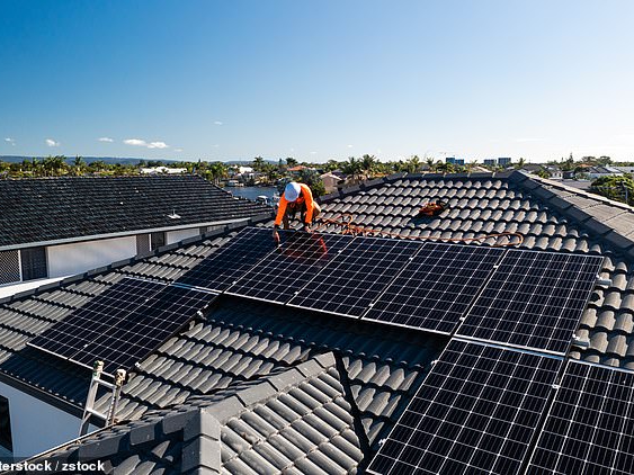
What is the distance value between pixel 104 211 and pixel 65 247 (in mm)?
3833

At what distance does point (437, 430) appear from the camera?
22.2 ft

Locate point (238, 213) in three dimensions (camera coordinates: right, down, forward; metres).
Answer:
(-5.19, -1.59, 33.49)

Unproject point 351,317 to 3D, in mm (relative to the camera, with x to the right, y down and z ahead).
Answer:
(646, 1495, 9492)

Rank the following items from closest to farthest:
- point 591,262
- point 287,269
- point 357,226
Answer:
point 591,262, point 287,269, point 357,226

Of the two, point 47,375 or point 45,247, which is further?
point 45,247

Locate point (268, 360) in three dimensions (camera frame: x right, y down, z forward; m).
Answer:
(-0.89, 2.26, 9.33)

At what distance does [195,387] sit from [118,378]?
4.51 feet

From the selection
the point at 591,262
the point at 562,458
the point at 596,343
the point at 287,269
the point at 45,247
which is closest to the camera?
the point at 562,458

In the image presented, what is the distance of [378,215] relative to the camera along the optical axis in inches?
604

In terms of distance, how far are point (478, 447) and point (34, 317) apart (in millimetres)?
11868

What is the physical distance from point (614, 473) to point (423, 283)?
480 cm

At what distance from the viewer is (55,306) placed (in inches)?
540

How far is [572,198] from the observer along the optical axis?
1450 centimetres

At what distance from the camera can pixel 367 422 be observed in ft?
24.9

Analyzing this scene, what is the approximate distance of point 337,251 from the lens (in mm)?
12130

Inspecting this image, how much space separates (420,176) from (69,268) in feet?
61.1

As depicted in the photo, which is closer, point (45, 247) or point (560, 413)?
point (560, 413)

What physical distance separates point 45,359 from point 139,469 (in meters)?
7.27

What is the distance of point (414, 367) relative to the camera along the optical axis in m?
8.42

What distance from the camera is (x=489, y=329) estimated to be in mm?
8358

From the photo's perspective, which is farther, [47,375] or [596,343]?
[47,375]

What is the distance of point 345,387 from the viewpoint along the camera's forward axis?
8269 millimetres
